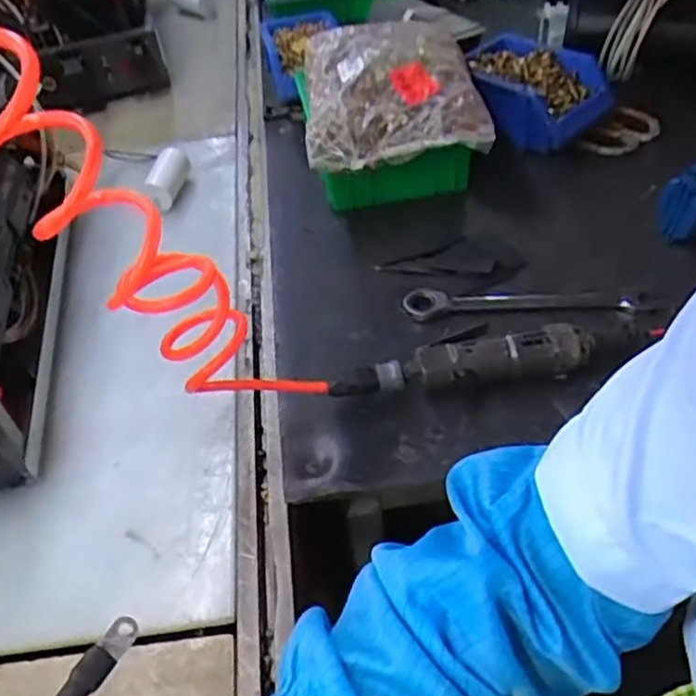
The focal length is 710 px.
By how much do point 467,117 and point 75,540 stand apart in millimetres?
559

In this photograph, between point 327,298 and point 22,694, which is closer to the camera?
point 22,694

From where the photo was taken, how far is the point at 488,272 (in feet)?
2.316

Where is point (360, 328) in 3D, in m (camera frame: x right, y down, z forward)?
(0.011, -0.018, 0.669)

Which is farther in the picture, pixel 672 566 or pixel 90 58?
pixel 90 58

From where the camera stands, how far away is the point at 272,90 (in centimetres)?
96.9

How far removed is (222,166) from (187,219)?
0.122 metres

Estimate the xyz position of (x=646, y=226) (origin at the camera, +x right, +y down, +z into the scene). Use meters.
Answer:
(0.312, -0.127, 0.743)

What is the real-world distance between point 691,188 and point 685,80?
0.257 metres

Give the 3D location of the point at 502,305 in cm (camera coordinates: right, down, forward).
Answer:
(14.8, -4.1, 67.6)

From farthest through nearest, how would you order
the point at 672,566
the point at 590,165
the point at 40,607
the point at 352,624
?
1. the point at 590,165
2. the point at 40,607
3. the point at 352,624
4. the point at 672,566

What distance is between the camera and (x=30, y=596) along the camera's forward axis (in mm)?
518

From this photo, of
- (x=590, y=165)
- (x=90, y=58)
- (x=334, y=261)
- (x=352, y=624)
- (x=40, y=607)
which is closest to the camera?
(x=352, y=624)

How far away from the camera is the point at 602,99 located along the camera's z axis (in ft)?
2.710

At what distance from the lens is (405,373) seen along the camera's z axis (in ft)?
1.936

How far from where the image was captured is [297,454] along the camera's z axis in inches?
22.44

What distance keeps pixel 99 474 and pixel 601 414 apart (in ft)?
1.372

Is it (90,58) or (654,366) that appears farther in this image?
(90,58)

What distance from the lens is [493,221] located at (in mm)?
733

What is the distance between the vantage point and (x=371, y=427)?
0.580 meters

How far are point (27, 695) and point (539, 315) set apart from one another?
1.674 feet

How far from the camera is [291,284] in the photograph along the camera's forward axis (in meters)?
0.714

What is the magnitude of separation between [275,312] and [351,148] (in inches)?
7.60
